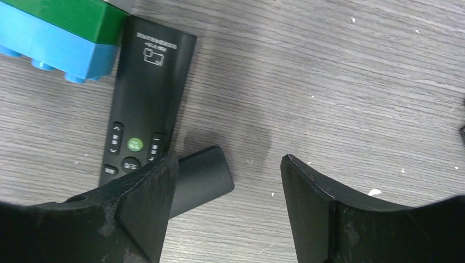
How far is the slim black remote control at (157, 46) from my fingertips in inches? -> The gap is 3.1 inches.
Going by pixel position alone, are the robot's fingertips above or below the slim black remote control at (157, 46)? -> The robot's fingertips appear below the slim black remote control at (157, 46) in the image.
